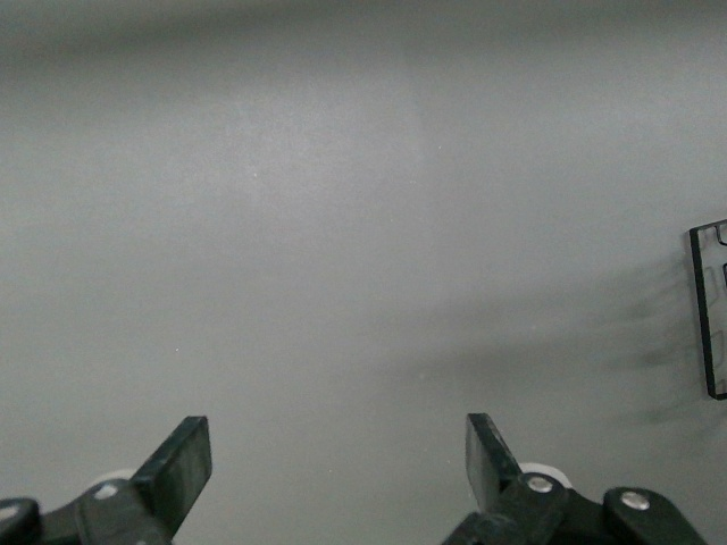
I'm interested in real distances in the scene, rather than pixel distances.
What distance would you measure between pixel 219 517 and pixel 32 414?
0.294m

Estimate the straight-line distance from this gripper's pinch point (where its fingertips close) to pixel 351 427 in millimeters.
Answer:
448

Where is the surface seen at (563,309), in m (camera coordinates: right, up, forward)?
(0.251, -0.041, 0.559)

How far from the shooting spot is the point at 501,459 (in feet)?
0.385

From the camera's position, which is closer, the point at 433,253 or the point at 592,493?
the point at 433,253

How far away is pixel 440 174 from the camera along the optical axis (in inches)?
21.19

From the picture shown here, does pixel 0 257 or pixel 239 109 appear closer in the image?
pixel 239 109

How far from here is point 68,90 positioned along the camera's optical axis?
1.757 ft

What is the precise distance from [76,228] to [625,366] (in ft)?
2.396

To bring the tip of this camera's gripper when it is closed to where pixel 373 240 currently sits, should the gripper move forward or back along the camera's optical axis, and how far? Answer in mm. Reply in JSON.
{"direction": "forward", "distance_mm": 388}

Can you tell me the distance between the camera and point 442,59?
519 millimetres

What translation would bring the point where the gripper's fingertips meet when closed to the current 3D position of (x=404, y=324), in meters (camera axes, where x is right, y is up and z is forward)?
(0.059, 0.002, 0.403)

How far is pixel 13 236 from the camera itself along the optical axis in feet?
1.851

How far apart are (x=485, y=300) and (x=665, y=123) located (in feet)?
0.982

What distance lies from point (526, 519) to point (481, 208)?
0.483m

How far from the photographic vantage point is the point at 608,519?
3.76 inches

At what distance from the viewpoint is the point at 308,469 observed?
1.972 feet

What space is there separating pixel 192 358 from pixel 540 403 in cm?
46.4

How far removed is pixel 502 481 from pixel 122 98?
605 millimetres

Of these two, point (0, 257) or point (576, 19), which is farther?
point (0, 257)

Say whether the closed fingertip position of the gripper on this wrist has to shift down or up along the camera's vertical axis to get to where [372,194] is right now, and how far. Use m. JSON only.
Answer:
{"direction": "up", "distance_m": 0.164}

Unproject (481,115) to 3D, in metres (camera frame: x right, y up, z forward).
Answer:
(0.137, 0.195, 0.527)

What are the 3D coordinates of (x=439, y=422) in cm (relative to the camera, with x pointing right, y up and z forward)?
(9.6, -19.4, 58.6)

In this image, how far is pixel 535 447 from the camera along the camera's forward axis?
23.11 inches

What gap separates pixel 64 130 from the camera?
543mm
